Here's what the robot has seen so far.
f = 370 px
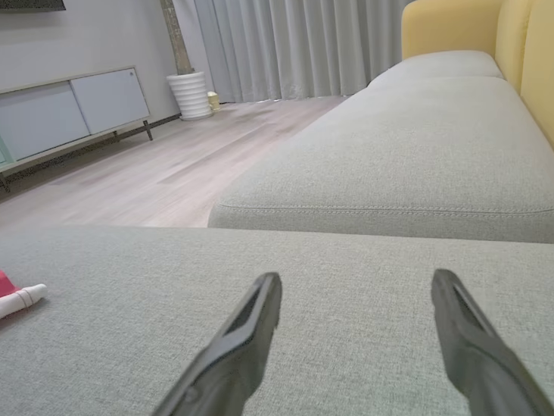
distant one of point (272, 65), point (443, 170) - point (272, 65)
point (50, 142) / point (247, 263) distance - 2.39 m
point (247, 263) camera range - 0.33 m
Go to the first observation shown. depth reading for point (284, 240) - 0.38 m
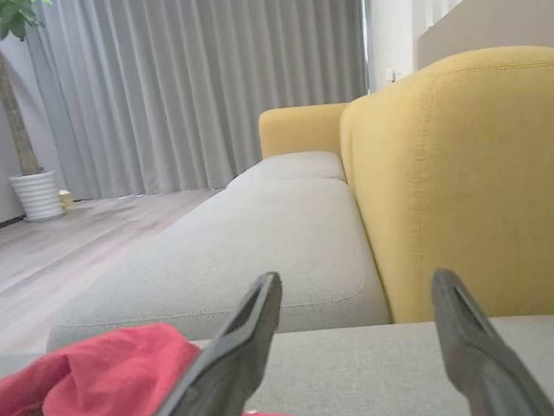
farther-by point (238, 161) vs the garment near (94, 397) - 3.66 m
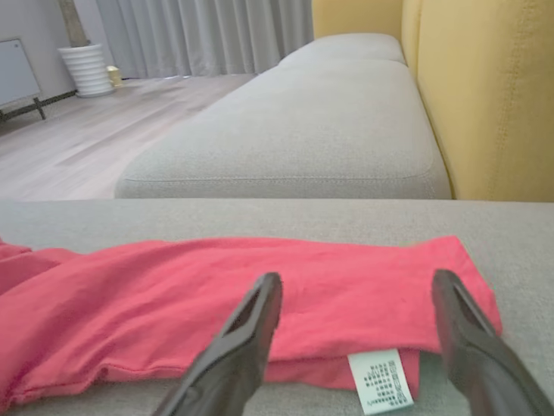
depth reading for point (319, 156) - 0.60 m
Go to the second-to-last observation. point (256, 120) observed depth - 3.78 m
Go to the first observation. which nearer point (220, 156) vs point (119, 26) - point (220, 156)
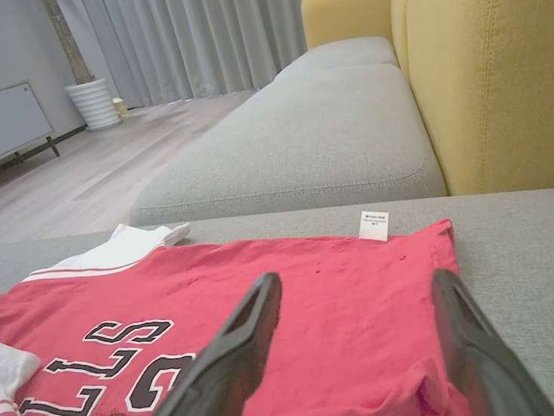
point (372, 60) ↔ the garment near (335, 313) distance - 1.57 m
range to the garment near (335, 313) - 0.25 m
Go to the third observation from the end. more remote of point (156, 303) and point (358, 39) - point (358, 39)
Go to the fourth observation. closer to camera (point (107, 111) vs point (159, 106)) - point (107, 111)
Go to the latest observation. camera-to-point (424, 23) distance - 0.81 m
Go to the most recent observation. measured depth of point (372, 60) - 1.61 m
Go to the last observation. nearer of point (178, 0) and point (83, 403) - point (83, 403)
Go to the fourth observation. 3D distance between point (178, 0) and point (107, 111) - 1.17 m
